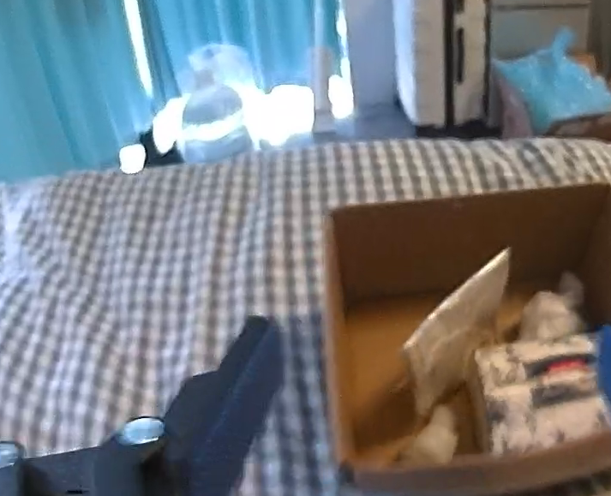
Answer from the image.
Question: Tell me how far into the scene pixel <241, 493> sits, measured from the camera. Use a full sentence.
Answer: Pixel <241, 493> has a depth from the camera of 0.333 metres.

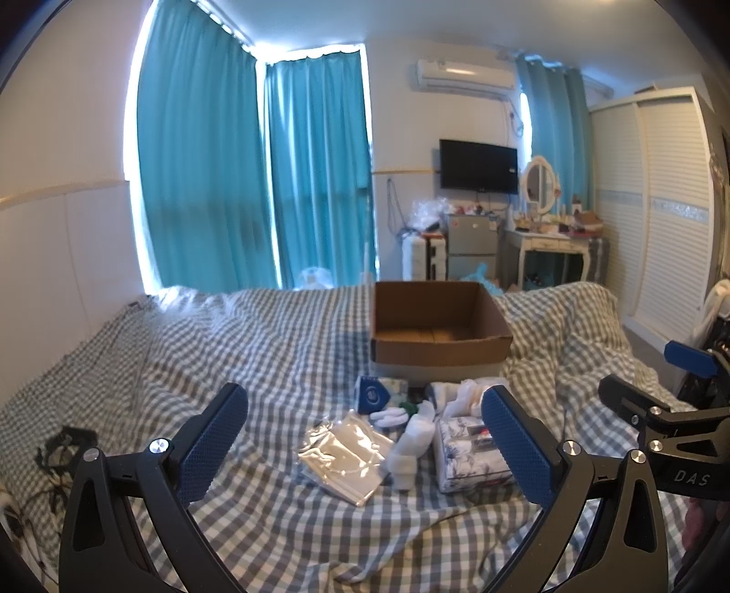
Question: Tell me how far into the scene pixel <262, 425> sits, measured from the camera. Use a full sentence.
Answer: Pixel <262, 425> has a depth from the camera of 0.355 metres.

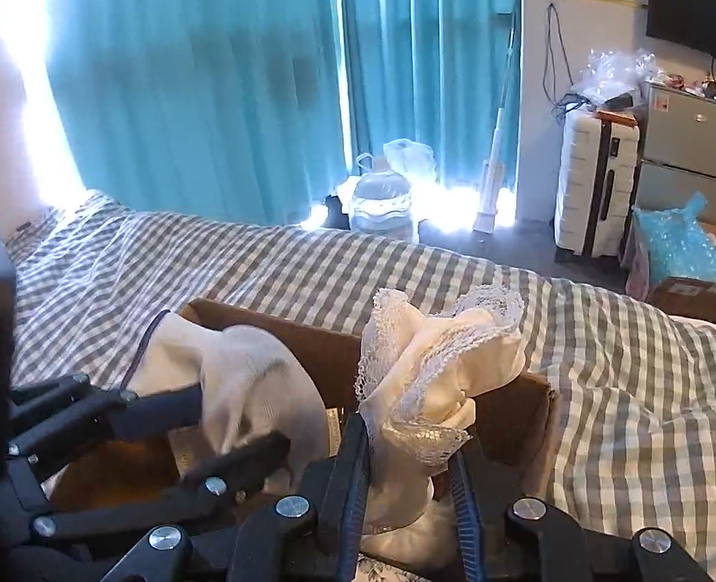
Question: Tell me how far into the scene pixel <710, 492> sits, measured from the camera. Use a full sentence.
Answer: Pixel <710, 492> has a depth from the camera of 0.159 metres.

